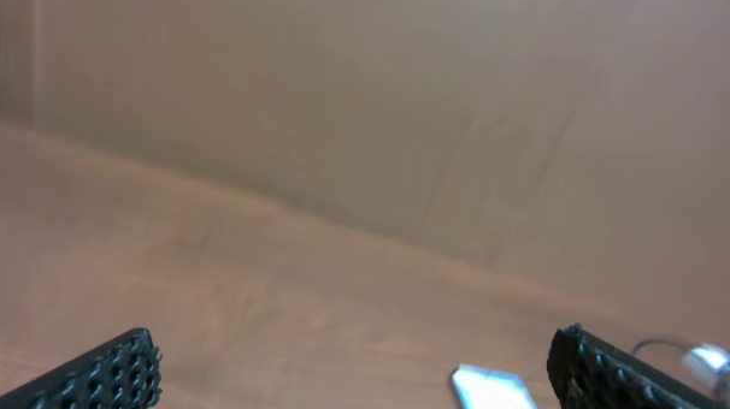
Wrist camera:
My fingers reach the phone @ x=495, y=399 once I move 14.4cm right, 25.2cm down and 18.5cm forward.
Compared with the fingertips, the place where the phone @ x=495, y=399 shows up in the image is lower.
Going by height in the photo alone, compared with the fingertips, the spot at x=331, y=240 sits higher.
